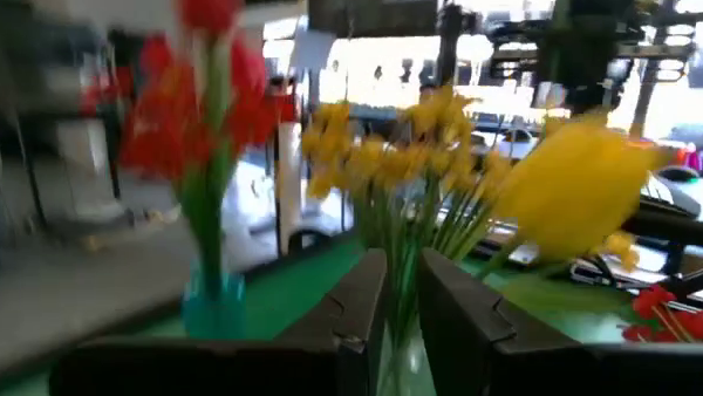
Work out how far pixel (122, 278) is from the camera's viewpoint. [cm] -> 237.1 centimetres.
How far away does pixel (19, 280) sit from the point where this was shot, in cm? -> 231.5 centimetres.
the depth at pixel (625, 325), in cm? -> 50.6 centimetres.
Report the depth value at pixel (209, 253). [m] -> 0.312 metres.
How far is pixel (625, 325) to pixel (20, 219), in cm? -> 363.7 centimetres.
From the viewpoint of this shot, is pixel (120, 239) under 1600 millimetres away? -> No.
